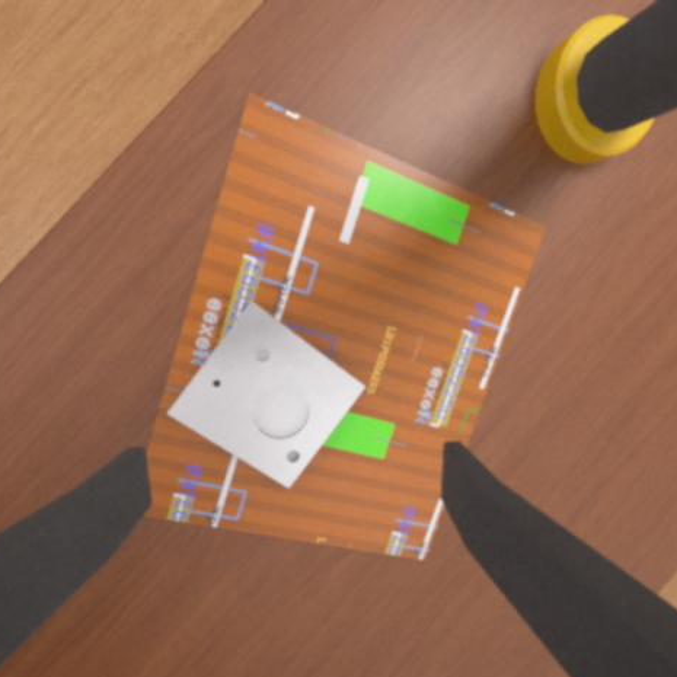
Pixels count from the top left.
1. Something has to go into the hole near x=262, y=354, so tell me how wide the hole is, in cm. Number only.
1
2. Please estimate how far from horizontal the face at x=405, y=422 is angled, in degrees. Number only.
0
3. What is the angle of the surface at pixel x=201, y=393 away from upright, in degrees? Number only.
90
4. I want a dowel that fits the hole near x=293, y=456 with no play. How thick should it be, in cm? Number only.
1
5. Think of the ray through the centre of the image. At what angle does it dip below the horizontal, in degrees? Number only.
74
